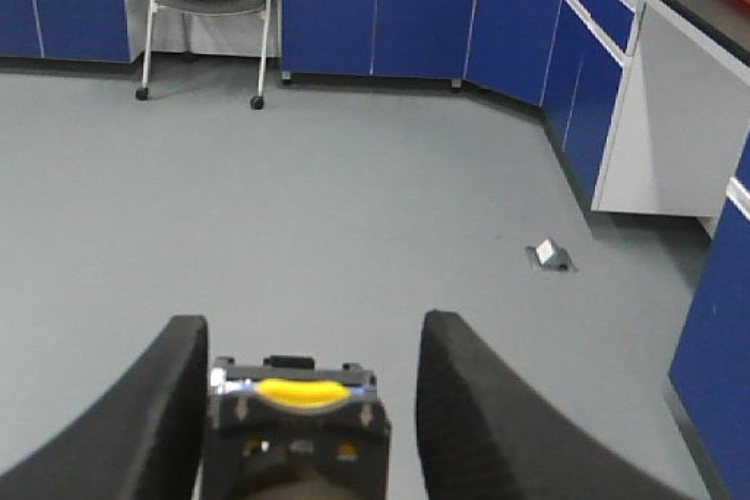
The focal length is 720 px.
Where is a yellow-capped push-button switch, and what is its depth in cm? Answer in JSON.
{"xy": [293, 394], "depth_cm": 11.0}
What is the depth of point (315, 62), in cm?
310.2
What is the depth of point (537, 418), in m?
0.09
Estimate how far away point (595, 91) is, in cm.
216.1
